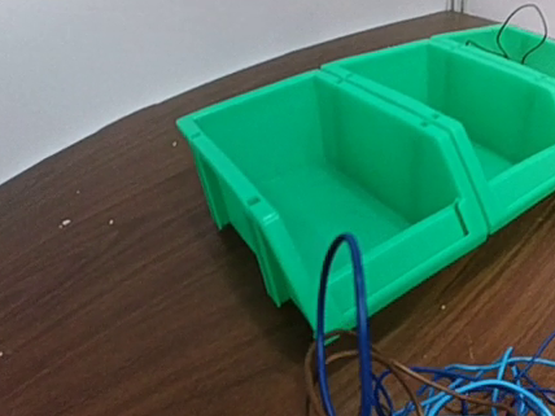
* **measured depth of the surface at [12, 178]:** 0.48m
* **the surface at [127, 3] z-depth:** 0.50m
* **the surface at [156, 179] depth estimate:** 0.40m
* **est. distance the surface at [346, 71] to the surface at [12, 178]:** 0.42m
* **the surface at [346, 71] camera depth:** 0.32m
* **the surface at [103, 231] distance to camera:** 0.35m
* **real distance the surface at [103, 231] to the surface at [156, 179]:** 0.07m
